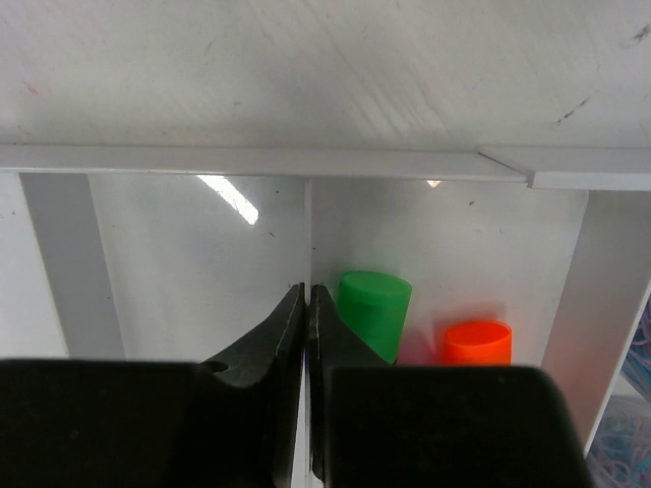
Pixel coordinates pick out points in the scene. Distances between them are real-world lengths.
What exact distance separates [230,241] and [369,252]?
5.2 cm

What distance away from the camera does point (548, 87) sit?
0.13 m

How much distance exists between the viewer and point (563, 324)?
15.7 cm

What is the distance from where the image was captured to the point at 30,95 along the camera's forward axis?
0.428ft

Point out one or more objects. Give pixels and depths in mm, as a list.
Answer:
- tray divider [307, 225]: 145 mm
- green cap [375, 310]: 139 mm
- orange cap [478, 343]: 150 mm

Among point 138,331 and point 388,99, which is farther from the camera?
point 138,331

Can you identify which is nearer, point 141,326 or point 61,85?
point 61,85

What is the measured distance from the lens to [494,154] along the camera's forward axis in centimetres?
12.7

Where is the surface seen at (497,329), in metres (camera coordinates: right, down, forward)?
(0.066, 0.031, 0.153)

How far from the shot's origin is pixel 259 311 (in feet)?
0.53

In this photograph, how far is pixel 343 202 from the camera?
0.14m

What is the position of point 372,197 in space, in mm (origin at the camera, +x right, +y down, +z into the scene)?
(17, -19, 142)

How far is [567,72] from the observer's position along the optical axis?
5.09 inches

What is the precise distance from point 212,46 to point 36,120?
66 millimetres

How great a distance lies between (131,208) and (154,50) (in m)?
0.05

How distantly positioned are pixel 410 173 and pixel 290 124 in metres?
0.04

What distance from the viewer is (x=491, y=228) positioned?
0.481ft

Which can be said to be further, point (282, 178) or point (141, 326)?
point (141, 326)
